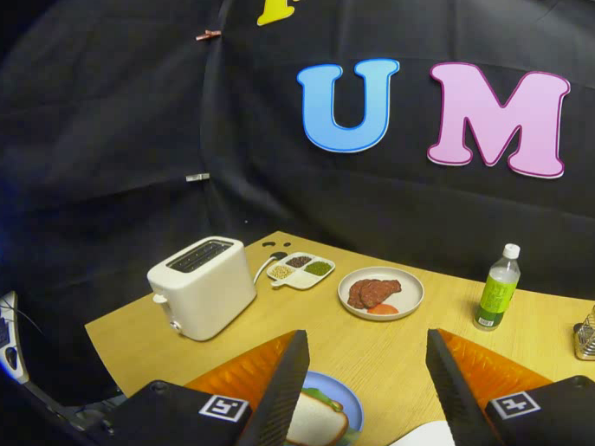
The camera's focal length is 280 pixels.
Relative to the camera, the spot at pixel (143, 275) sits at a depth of 102cm.
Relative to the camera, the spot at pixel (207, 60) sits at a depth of 102cm.
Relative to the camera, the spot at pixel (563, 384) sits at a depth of 5cm.
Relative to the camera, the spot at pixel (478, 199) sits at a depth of 60cm.
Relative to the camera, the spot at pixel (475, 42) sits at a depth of 45cm.
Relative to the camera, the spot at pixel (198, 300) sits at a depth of 49cm.
